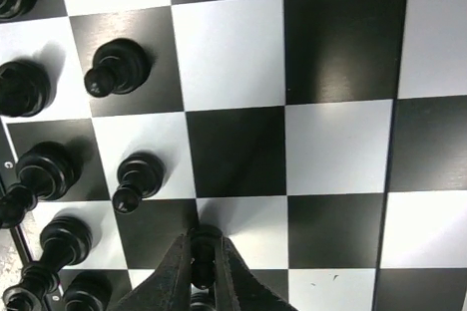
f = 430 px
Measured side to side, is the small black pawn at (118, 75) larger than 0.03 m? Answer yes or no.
No.
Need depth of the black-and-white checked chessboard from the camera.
0.129 m.
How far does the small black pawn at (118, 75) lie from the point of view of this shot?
0.123 m.
